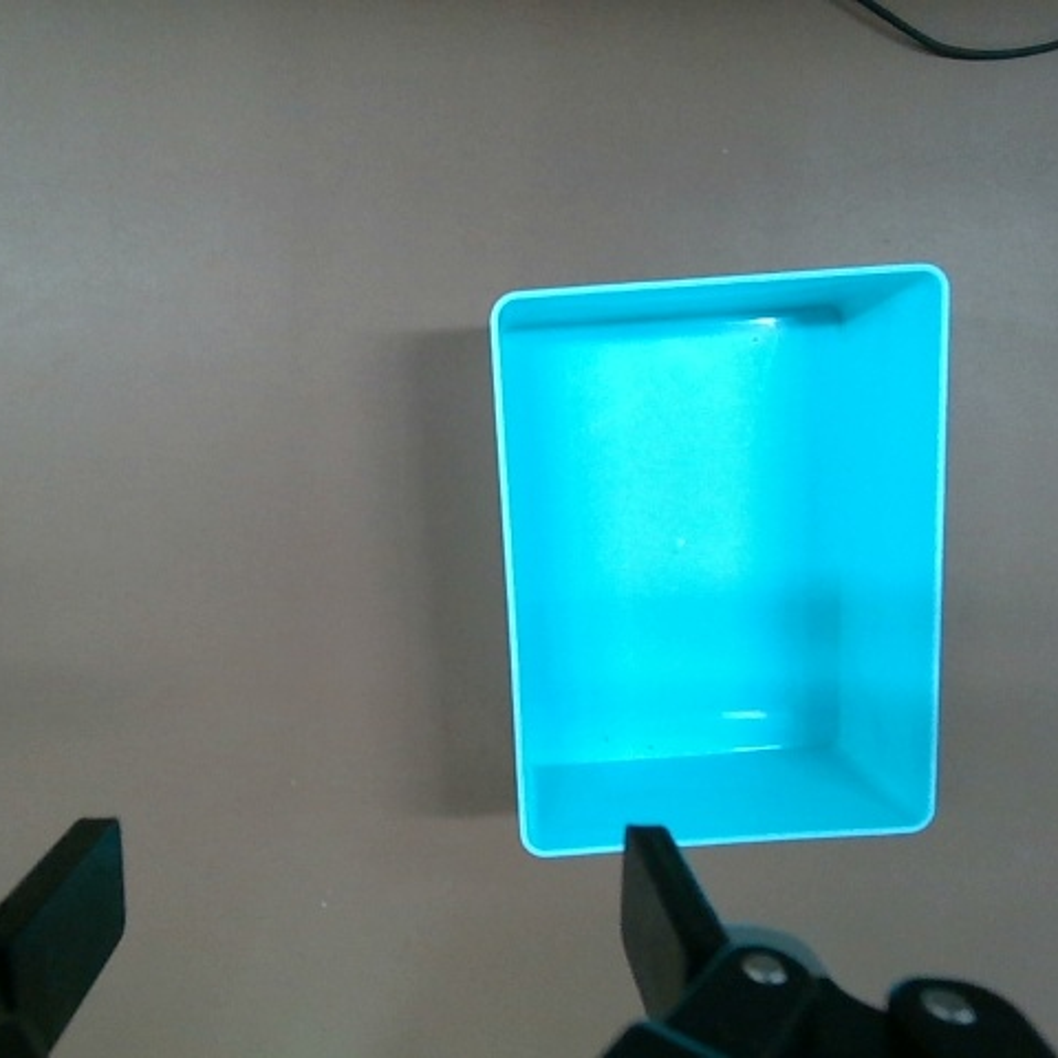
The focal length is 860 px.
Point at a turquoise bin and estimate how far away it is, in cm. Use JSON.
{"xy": [724, 446], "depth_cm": 55.8}
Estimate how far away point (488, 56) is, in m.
0.524
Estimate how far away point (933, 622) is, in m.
0.451
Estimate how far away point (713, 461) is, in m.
0.559
